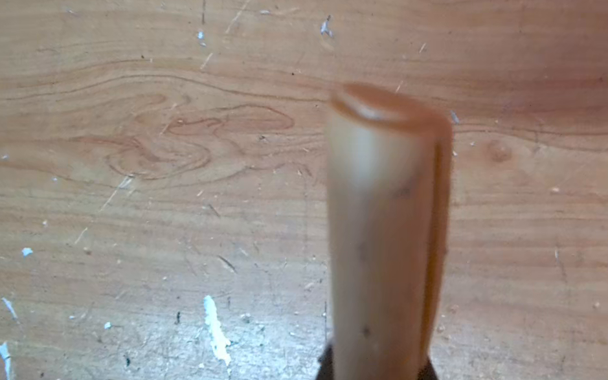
Would pixel column 234, row 67 be more than 30 cm from the camera in this shot?
No.
Could you tell me how far apart pixel column 518, row 122 and pixel column 596, row 338 really are? Roughly is fine. Reply in plain English.
8 cm or so.
Looking at this photo, what's the depth of pixel column 206, row 120? Roughly is fine. Reply in plain English.
It's roughly 18 cm from the lens.
Please report the distance between the lens and pixel column 596, row 338. Roughly is fine. Reply in plain English.
Somewhere near 16 cm.
Depth of pixel column 18, row 167 from the viewer? Roughly is fine. Reply in plain English.
21 cm or so.
What's the distance from my viewpoint to pixel column 263, row 104? Roughly is fine. Reply in plain English.
18 cm, roughly.
Please report the distance between the lens and pixel column 477, row 136. Roughly is fine. Reply in plain English.
Estimated at 15 cm.
I'd like the distance from the camera to pixel column 518, row 122. Roughly is fine. Reply in plain English.
15 cm.
